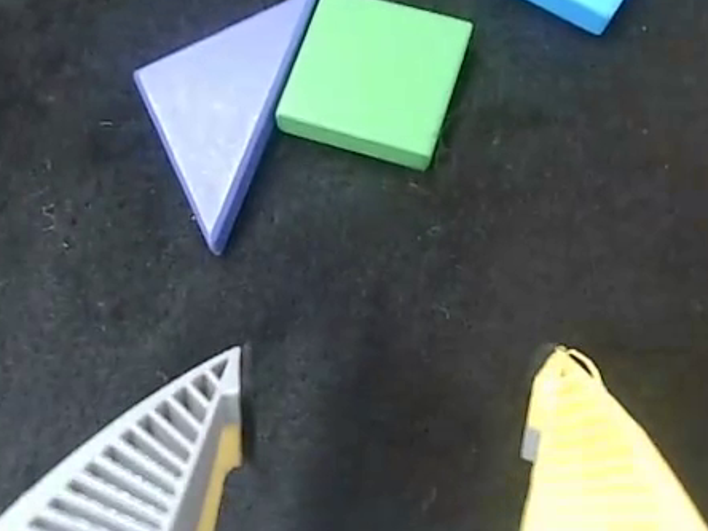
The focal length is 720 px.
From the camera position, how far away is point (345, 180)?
0.172 m

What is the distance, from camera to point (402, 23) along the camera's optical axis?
6.71 inches

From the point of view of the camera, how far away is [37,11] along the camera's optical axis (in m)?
0.177

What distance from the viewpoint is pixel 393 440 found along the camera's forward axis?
0.162 metres

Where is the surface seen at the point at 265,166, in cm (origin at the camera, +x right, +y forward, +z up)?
(-2.1, 17.2, 2.4)

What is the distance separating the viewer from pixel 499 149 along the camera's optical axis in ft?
0.570

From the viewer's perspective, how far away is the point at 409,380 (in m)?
0.165

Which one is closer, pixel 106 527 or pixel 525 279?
pixel 106 527

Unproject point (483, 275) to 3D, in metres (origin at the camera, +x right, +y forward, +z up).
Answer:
(0.029, 0.169, -0.002)

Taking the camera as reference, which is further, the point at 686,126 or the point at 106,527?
the point at 686,126

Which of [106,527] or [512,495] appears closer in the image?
[106,527]

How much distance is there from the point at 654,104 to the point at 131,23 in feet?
0.416

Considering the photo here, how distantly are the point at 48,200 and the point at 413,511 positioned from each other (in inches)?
4.36

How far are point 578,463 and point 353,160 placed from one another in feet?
0.301

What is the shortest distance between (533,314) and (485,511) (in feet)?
0.144

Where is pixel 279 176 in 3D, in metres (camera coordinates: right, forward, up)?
(-0.018, 0.172, 0.021)

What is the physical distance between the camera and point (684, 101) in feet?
0.579

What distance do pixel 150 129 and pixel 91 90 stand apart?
0.018 meters

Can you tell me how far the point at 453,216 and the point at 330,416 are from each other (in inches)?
2.13

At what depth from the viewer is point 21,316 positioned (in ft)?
0.539

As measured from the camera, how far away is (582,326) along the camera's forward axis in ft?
0.549
